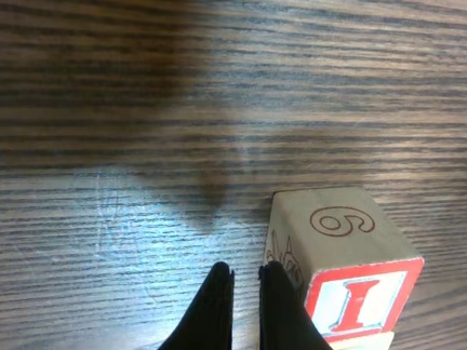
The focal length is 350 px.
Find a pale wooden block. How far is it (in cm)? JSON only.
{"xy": [352, 263], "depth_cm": 8.1}
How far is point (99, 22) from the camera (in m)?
0.07
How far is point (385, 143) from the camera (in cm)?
10.3
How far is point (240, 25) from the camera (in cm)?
7.7
